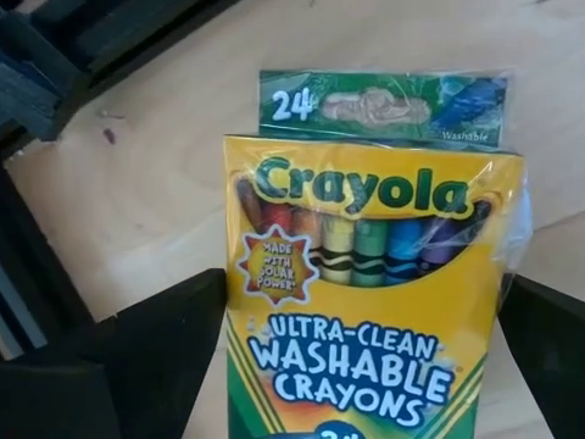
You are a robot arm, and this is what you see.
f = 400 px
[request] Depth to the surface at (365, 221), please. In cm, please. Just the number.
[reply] 9.4
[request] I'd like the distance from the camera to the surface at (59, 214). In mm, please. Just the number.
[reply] 157
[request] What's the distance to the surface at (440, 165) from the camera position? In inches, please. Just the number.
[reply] 3.4
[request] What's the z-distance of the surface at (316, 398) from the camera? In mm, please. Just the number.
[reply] 109
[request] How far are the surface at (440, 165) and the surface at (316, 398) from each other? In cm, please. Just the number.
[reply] 7.1
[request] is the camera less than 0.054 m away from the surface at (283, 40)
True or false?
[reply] false
